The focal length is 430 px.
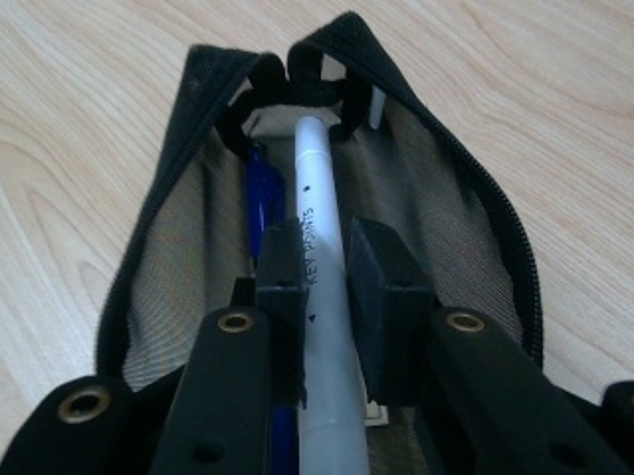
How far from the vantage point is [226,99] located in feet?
0.402

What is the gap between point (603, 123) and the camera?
0.199 m

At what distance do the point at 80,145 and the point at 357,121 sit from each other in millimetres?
134

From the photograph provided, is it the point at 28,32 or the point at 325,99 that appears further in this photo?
the point at 28,32

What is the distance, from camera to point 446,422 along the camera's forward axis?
70 mm

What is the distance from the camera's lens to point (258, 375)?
6.1cm

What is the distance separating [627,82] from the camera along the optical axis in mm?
207

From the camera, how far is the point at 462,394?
0.061 meters

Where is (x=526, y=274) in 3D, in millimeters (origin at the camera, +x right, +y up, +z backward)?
(41, -7, -89)

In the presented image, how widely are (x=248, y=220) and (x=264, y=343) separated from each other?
0.385 ft

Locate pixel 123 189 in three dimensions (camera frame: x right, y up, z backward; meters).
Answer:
(-0.089, 0.022, -0.191)

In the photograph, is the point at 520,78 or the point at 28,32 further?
the point at 28,32

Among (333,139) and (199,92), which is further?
(333,139)

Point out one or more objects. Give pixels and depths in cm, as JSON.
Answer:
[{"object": "zip", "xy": [300, 74], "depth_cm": 16.4}, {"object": "blue pen", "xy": [260, 192], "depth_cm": 18.2}, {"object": "white marker pen", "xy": [319, 268], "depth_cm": 10.4}]

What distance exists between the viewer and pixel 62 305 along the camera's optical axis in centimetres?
17.1

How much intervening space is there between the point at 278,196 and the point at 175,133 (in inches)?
2.72

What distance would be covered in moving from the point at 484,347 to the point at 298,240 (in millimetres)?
43

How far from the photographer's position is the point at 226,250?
0.179 meters
